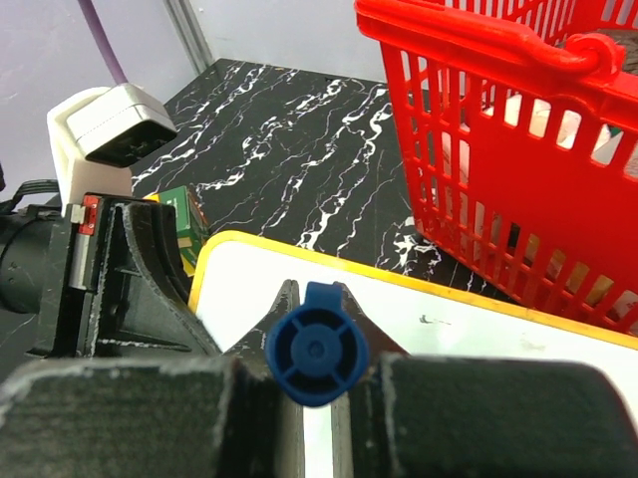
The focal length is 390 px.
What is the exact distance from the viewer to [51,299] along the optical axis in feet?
0.644

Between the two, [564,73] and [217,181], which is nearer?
[564,73]

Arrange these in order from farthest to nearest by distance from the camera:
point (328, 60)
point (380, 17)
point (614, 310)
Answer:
point (328, 60)
point (614, 310)
point (380, 17)

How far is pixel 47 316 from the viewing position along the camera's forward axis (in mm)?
196

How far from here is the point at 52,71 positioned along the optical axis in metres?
0.545

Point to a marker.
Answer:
(317,355)

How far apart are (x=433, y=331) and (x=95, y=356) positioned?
17.7 centimetres

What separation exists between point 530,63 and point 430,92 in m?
0.081

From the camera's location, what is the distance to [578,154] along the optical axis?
194 millimetres

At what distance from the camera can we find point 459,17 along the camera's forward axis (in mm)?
185

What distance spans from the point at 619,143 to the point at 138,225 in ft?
0.781

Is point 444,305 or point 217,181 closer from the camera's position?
point 444,305

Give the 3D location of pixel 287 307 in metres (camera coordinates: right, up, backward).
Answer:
(-0.011, -0.019, -0.117)

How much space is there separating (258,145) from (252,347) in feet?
1.638

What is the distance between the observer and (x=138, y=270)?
210 mm

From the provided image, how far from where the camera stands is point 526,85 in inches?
7.09

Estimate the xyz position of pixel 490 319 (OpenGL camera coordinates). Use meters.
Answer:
(0.082, -0.037, -0.189)

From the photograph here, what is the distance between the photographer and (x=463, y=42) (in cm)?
19.0
